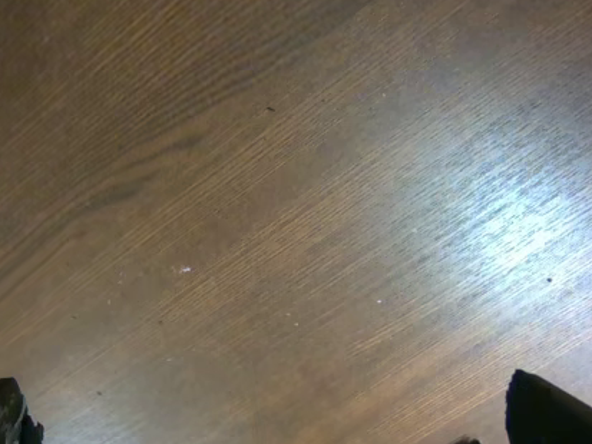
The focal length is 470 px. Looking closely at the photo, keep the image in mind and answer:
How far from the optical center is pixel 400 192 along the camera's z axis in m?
0.30

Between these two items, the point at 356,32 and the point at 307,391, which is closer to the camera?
the point at 356,32

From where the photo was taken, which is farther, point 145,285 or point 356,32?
point 145,285

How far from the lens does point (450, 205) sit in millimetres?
310

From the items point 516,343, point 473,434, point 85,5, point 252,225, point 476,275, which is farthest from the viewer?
point 473,434

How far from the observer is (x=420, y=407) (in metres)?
0.36

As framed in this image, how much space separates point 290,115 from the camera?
0.914 ft

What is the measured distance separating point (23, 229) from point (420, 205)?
25.5 centimetres

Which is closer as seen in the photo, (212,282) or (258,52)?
(258,52)

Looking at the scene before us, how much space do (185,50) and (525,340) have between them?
307mm

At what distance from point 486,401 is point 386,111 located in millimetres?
239

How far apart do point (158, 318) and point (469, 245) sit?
0.707 ft

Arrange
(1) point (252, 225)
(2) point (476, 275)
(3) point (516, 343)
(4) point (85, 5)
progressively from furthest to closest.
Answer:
(3) point (516, 343) → (2) point (476, 275) → (1) point (252, 225) → (4) point (85, 5)

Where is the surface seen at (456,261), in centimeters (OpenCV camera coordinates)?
(10.7, 2.7, 32.4)

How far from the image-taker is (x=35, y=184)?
27.2cm

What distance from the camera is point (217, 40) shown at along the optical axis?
260 millimetres

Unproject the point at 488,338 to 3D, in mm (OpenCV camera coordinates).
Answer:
(138, 85, 349)

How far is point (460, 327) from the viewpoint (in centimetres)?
34.3

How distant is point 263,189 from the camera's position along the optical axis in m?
0.29

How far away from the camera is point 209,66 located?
0.26 meters

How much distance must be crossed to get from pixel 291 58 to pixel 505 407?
0.22m

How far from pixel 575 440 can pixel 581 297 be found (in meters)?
0.32

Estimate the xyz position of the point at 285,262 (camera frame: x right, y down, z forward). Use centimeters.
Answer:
(-0.7, 2.7, 30.9)
